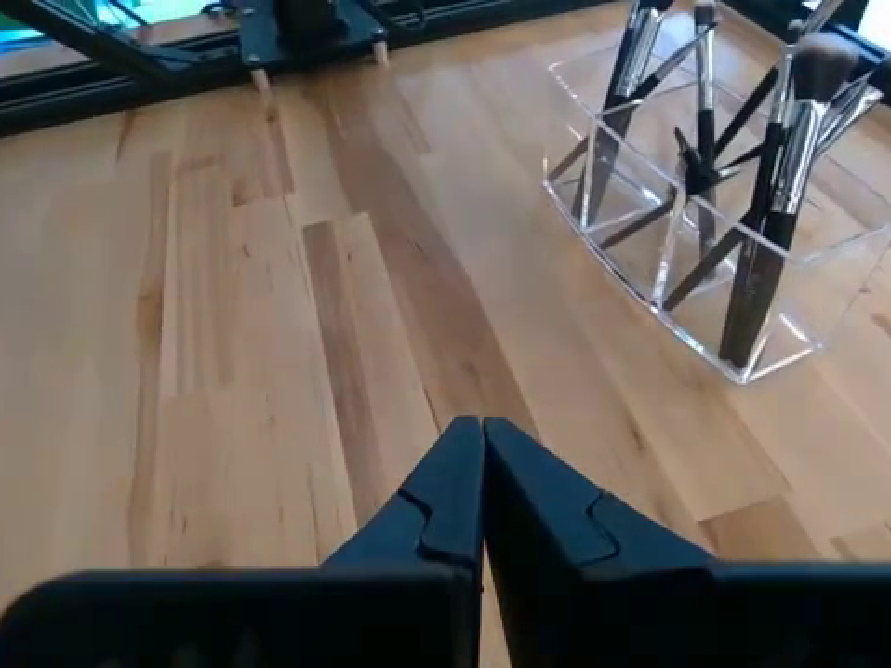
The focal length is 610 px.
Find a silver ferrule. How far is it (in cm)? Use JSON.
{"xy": [811, 110], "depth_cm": 23.8}
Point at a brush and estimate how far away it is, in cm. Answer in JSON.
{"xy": [823, 62], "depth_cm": 23.2}
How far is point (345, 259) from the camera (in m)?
0.358
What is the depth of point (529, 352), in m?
0.300
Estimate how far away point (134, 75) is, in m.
0.491
